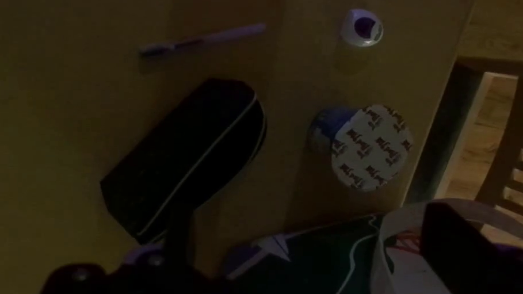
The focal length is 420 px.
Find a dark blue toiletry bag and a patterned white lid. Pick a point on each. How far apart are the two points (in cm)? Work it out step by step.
Dark blue toiletry bag: at (183, 154), depth ≈ 38.7 cm
Patterned white lid: at (372, 148), depth ≈ 45.9 cm
Gap in the image plane ≈ 19.7 cm
Depth gap = 45.9 − 38.7 = 7.2 cm
Total distance = √(gap in the image plane² + depth gap²) = √(19.7² + 7.2²) = 21.0 cm
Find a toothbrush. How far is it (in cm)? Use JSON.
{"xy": [203, 40], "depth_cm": 45.8}
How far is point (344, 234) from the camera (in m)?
0.521
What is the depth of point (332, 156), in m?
0.449
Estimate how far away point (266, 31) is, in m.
0.474
